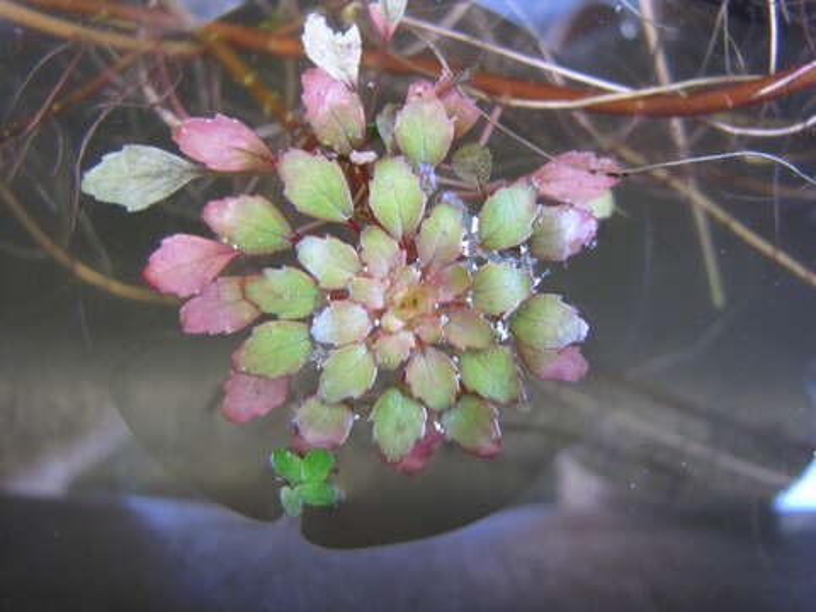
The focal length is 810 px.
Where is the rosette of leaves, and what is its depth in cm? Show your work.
Pixel: (390, 277)
Endpoints: (99, 165), (583, 339)
Size in the image = sqrt((583 - 99)^2 + (339 - 165)^2) = 514 px
Real size: about 8.0 cm
Distance = focal length * real size / size in the image = 810 * 8.0 / 514 = 12.6 cm
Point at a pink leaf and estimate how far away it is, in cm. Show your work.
Pixel: (223, 145)
Endpoints: (174, 130), (272, 158)
Size in the image = sqrt((272 - 174)^2 + (158 - 130)^2) = 102 px
Real size: about 1.6 cm
Distance = focal length * real size / size in the image = 810 * 1.6 / 102 = 12.7 cm
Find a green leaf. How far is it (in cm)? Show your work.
Pixel: (138, 177)
Endpoints: (82, 184), (199, 169)
Size in the image = sqrt((199 - 82)^2 + (184 - 169)^2) = 118 px
Real size: about 1.9 cm
Distance = focal length * real size / size in the image = 810 * 1.9 / 118 = 13.0 cm
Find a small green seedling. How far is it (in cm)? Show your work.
Pixel: (305, 480)
Endpoints: (276, 451), (330, 504)
Size in the image = sqrt((330 - 276)^2 + (504 - 451)^2) = 76 px
Real size: about 1.3 cm
Distance = focal length * real size / size in the image = 810 * 1.3 / 76 = 13.9 cm
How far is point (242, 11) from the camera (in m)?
0.151
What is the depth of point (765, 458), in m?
0.149
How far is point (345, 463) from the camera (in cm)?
14.1
